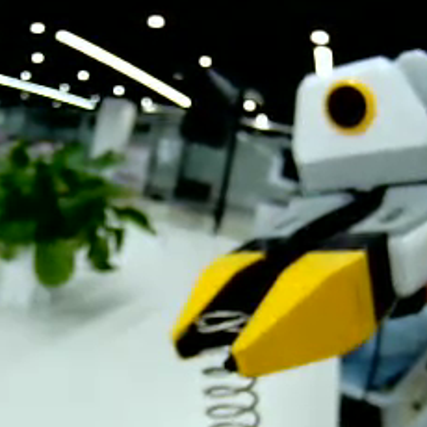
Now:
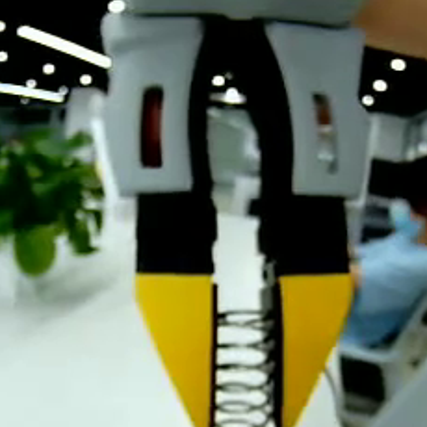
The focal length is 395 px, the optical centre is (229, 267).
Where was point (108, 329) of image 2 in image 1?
[118, 348]
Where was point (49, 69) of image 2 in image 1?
[83, 76]
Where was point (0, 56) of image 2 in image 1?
[37, 57]
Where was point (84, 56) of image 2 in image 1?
[119, 67]
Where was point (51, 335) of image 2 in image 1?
[61, 347]
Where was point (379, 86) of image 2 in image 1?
hidden
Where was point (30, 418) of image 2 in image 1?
out of view
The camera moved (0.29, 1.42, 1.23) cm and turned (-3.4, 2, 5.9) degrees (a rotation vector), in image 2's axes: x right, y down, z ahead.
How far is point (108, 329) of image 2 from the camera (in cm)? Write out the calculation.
In image 1: (118, 348)
Lens distortion: too large to triangulate
Depth by eye ~ 58.4 cm
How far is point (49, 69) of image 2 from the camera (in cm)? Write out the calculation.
In image 1: (83, 76)
Lens distortion: too large to triangulate
Depth by eye ~ 503.5 cm
